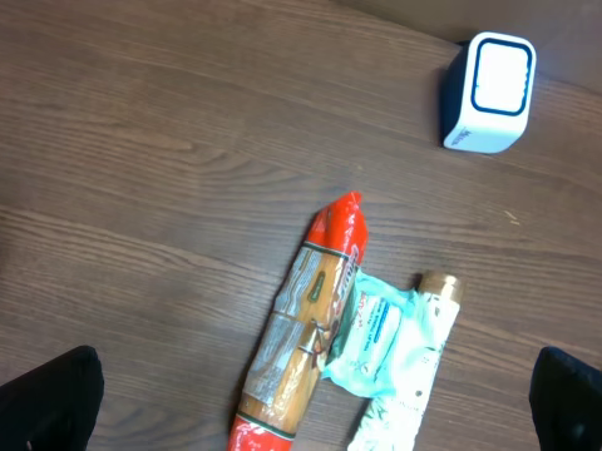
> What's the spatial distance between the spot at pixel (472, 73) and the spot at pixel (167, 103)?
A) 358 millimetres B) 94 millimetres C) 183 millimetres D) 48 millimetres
A
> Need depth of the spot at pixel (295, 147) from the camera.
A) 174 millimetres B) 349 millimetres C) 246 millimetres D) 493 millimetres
D
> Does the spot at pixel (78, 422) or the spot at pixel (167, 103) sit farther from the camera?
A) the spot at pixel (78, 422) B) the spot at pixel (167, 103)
B
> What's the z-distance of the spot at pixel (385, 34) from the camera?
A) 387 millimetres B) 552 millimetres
B
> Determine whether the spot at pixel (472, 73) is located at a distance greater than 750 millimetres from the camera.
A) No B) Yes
A
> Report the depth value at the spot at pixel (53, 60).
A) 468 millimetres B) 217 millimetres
A
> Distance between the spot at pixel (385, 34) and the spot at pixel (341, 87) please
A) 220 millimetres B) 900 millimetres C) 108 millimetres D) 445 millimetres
C
